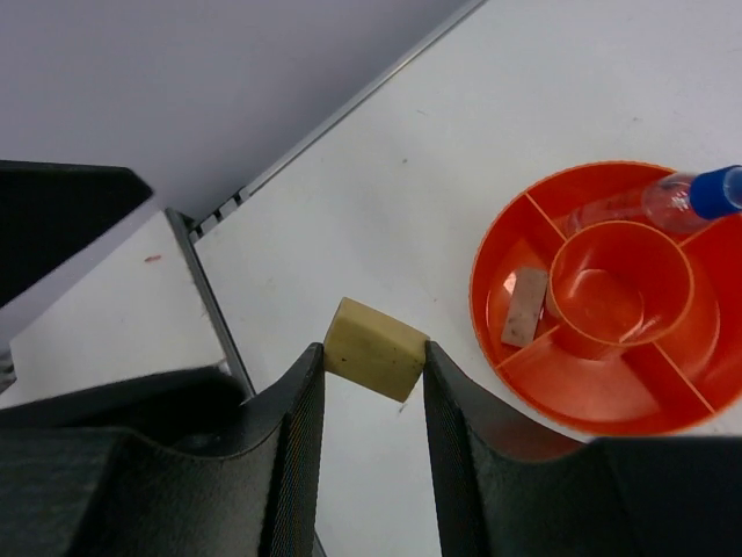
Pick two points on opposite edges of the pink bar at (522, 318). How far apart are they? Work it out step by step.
Real size ≈ 5.3 cm
Endpoints: (516, 346), (534, 268)
Size in pixels = √((534 - 516)² + (346 - 268)²) = 80 px
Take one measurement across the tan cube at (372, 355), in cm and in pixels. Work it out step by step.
Real size ≈ 2.3 cm
Endpoints: (360, 384), (389, 317)
Size in pixels = √((389 - 360)² + (384 - 317)²) = 73 px
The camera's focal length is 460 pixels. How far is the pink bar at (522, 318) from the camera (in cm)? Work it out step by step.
Depth = focal length × real size / size in pixels = 460 × 5.3 / 80 = 30.5 cm
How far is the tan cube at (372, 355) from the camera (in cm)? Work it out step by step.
Depth = focal length × real size / size in pixels = 460 × 2.3 / 73 = 14.5 cm
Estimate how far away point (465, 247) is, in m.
0.367
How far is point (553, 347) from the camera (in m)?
0.299
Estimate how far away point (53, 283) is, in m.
0.508
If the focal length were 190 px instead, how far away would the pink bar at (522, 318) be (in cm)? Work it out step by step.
Depth = focal length × real size / size in pixels = 190 × 5.3 / 80 = 12.6 cm
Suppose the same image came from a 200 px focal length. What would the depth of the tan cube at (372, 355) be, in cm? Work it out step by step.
Depth = focal length × real size / size in pixels = 200 × 2.3 / 73 = 6.3 cm
